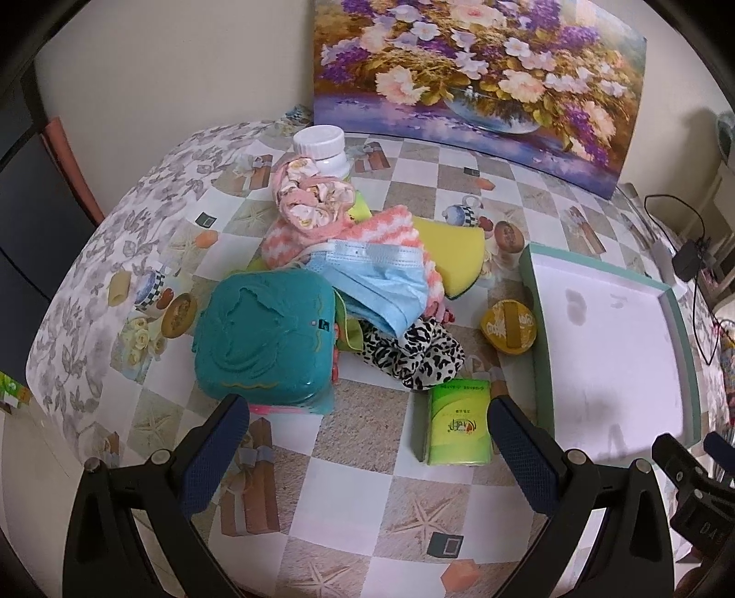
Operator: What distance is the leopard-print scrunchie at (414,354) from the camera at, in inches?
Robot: 7.6 inches.
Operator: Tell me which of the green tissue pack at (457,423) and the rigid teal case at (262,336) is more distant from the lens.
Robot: The green tissue pack.
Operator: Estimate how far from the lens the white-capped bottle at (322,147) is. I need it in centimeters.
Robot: 22.3 centimeters.
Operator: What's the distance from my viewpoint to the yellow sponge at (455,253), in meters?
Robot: 0.219 meters.
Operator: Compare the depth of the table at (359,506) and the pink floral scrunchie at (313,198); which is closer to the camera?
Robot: The table.
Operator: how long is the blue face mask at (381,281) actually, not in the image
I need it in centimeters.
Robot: 8.6 centimeters.
